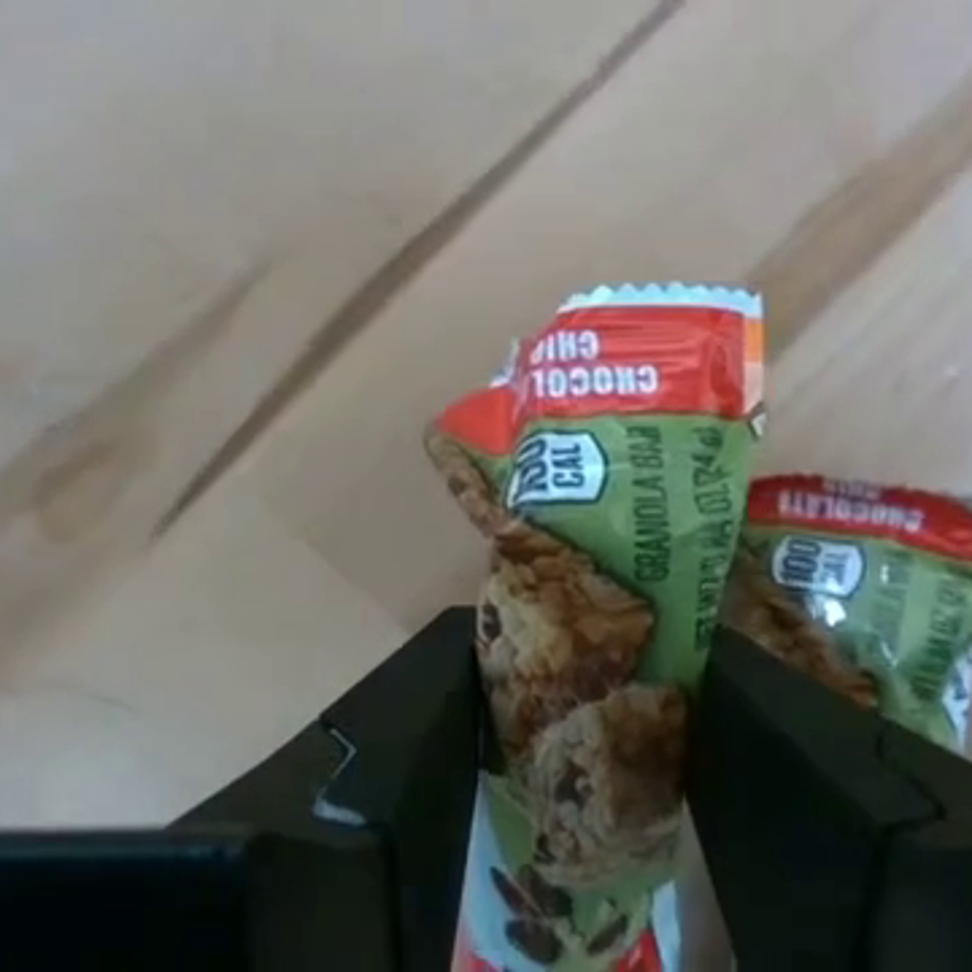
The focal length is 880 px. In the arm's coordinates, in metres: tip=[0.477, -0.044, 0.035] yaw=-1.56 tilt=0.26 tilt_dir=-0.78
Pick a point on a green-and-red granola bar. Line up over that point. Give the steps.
Green-and-red granola bar: at (603, 579)
Where the gripper would land: (577, 646)
Error right in the picture: about -0.003 m
Error up in the picture: about 0.015 m
Picture right, in the arm's axes = (cos(yaw), sin(yaw)) = (cos(-1.56), sin(-1.56)) = (0.011, -1.000)
Picture up, in the arm's axes = (-sin(yaw), cos(yaw)) = (1.000, 0.011)
Move = error right * picture right + error up * picture up = -0.003 * (0.011, -1.000) + 0.015 * (1.000, 0.011) = (0.015, 0.003) m
New position = tip + move = (0.477, -0.044) + (0.015, 0.003) = (0.492, -0.041) m
Distance to move = sqrt(0.015^2 + 0.003^2) = 0.015 m
Already lined up (within 0.02 m)? 0.015 < 0.02, so yes
